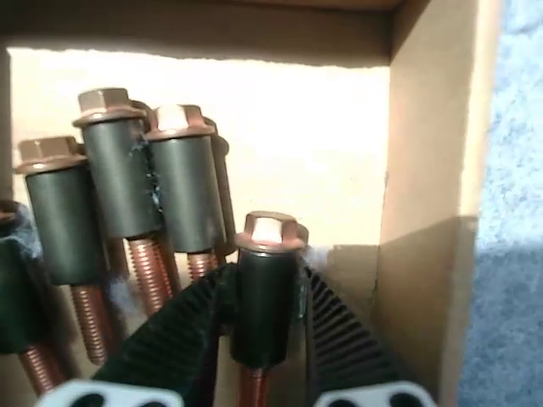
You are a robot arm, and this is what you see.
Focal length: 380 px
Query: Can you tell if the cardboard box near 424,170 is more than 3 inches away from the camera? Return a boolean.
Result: True
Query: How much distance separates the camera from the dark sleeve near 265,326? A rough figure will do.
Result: 4 inches.
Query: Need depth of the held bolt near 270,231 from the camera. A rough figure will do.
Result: 4 inches.
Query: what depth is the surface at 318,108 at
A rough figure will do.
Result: 5 inches.
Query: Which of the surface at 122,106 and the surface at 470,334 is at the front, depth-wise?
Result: The surface at 122,106.
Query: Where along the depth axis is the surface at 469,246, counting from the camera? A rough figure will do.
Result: 3 inches.
